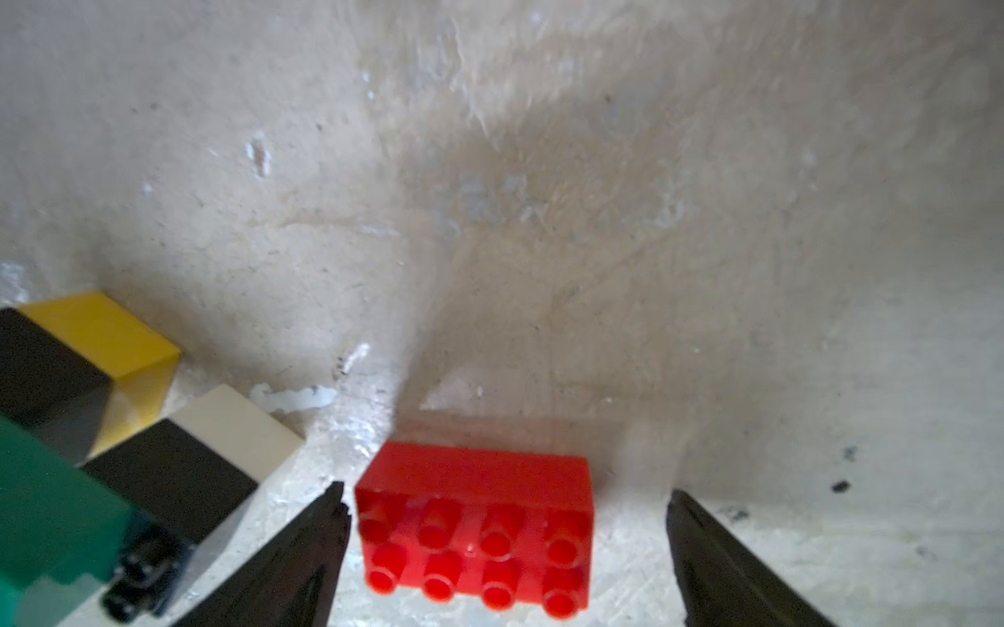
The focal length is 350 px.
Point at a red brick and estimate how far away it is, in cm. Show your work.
Position in the image: (477, 516)
Endpoints: (358, 520), (593, 540)
Apparent size = √((593 − 358)² + (540 − 520)²) = 236 px
Physical size ≈ 6.2 cm
Distance from the camera = focal length × physical size / apparent size = 350 × 6.2 / 236 = 9.2 cm
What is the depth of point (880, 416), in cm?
9.0
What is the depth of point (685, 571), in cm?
8.7
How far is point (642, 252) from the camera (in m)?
0.09
